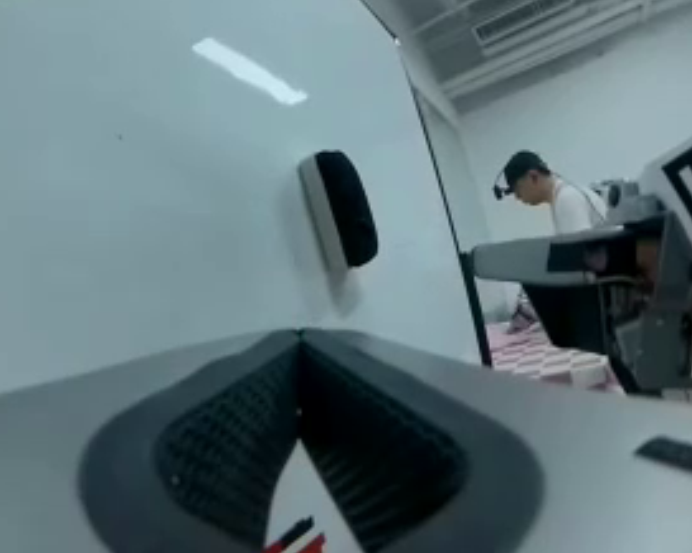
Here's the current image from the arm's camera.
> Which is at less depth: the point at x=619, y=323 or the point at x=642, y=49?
point at x=619, y=323
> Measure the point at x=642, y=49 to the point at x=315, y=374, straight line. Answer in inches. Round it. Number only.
170
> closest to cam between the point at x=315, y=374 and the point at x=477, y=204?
point at x=315, y=374
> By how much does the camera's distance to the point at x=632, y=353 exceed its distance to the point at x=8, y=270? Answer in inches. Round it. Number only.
4
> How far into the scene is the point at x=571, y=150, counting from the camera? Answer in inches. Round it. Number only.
124
